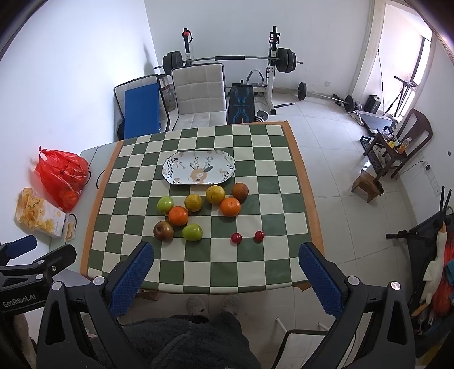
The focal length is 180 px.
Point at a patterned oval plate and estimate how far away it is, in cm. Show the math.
Position in the image: (210, 167)
Endpoints: (162, 168), (235, 166)
Span in the image = √((235 − 162)² + (168 − 166)²) = 73 px
Physical span ≈ 27.4 cm
Depth = focal length × physical span ÷ span in the image = 180 × 27.4 ÷ 73 = 67.6 cm
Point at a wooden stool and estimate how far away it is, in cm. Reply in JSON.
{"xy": [374, 188], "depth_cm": 114.3}
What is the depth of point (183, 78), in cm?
107.2
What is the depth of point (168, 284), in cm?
44.9
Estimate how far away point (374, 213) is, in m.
1.232
